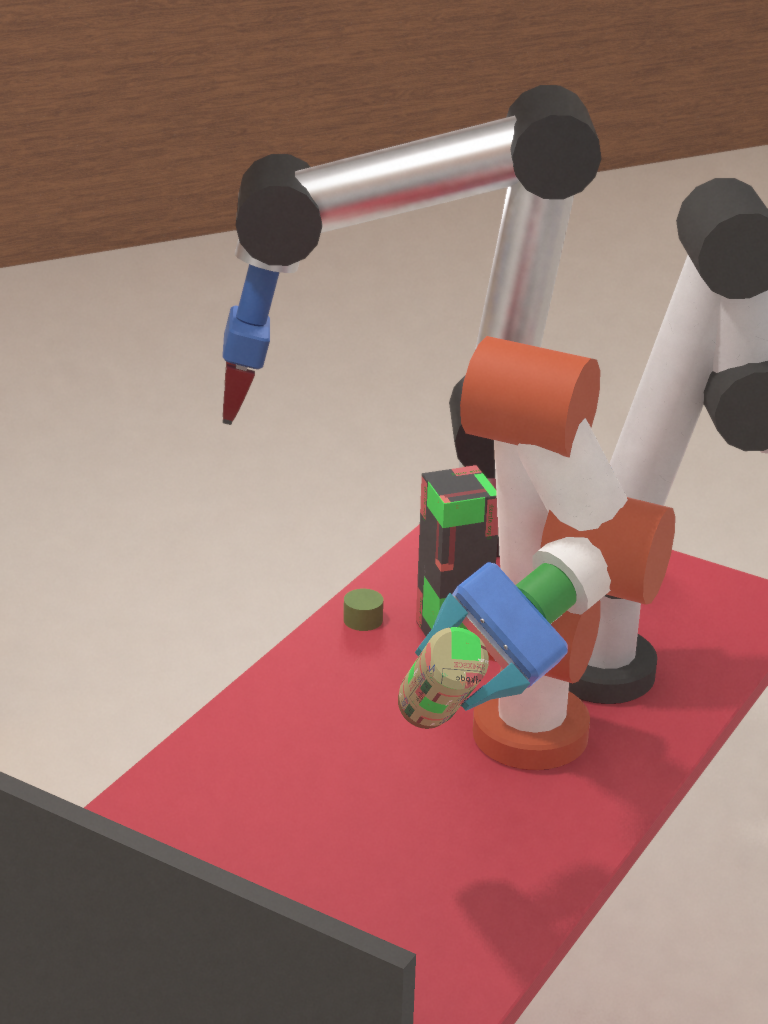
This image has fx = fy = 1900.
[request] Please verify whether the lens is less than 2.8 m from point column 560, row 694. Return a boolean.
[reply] true
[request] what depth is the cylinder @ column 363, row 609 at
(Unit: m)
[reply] 2.35
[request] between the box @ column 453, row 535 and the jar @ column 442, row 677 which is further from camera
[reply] box
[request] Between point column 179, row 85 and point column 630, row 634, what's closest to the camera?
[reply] point column 630, row 634
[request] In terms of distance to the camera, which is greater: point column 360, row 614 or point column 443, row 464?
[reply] point column 443, row 464
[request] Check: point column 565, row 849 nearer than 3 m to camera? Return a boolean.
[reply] true
